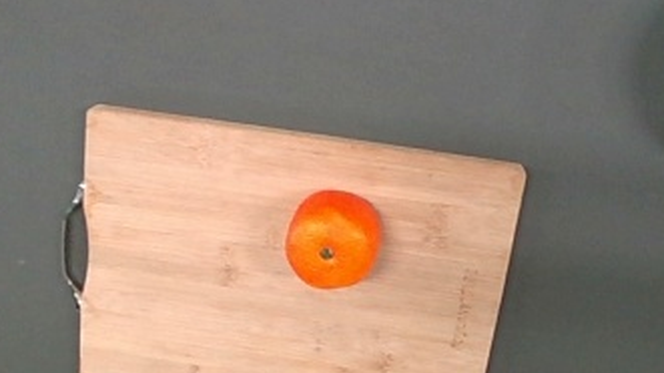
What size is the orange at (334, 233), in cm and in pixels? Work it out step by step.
Real size: about 6.9 cm
Opposite edges: (334, 191), (334, 287)
Apparent size = 287 - 191 = 96 px
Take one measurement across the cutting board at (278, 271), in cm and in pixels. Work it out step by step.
Real size: about 32.4 cm
Opposite edges: (88, 244), (497, 304)
Apparent size = sqrt((497 - 88)^2 + (304 - 244)^2) = 413 px
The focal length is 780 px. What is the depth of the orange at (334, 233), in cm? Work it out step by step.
Distance from the camera = focal length * real size / apparent size = 780 * 6.9 / 96 = 56.1 cm
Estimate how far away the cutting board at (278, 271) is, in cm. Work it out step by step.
Distance from the camera = focal length * real size / apparent size = 780 * 32.4 / 413 = 61.2 cm
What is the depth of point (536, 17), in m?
0.551
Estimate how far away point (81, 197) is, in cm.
61.4
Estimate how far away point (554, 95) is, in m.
0.565
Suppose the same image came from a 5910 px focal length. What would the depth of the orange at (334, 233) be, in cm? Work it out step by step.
Distance from the camera = focal length * real size / apparent size = 5910 * 6.9 / 96 = 424.8 cm
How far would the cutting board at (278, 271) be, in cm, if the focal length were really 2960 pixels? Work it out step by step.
Distance from the camera = focal length * real size / apparent size = 2960 * 32.4 / 413 = 232.2 cm
